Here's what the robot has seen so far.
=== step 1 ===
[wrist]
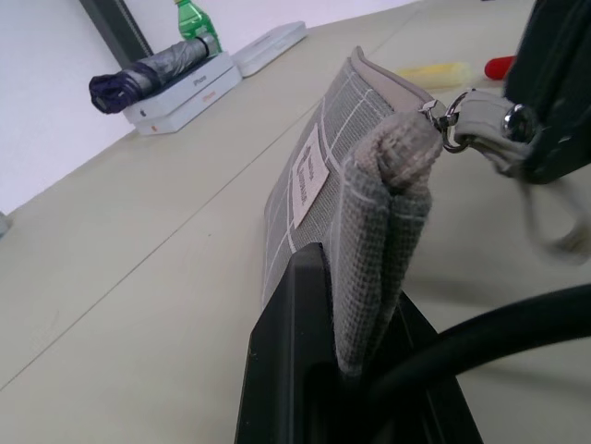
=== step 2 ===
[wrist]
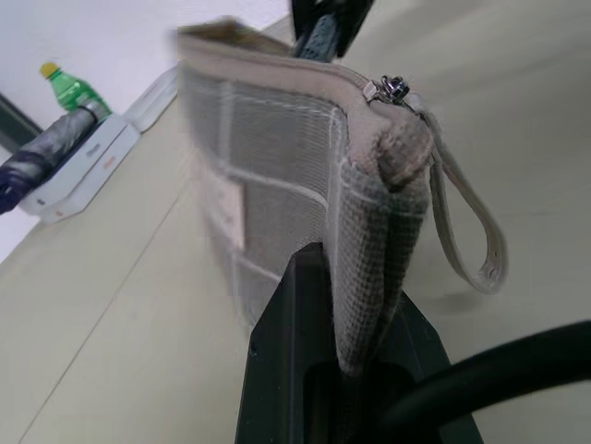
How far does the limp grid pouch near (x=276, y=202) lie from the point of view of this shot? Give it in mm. 110 millimeters
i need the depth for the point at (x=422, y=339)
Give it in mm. 62 millimeters
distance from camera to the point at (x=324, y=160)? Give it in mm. 88 millimeters
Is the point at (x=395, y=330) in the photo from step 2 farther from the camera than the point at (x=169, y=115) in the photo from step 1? no
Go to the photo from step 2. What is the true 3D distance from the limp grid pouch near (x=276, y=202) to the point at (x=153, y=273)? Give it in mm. 208 millimeters
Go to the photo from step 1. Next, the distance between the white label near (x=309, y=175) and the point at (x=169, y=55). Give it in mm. 526 millimeters
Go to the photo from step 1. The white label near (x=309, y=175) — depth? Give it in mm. 146 millimeters
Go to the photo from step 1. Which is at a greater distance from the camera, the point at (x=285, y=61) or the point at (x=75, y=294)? the point at (x=285, y=61)
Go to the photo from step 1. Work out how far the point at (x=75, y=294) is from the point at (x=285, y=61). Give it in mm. 506 millimeters
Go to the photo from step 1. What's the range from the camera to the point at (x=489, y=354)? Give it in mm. 53 millimeters
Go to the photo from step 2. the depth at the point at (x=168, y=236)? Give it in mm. 314 millimeters
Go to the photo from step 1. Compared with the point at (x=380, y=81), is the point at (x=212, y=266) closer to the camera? no
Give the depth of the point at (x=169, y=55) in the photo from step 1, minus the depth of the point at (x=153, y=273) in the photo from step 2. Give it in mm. 284 millimeters
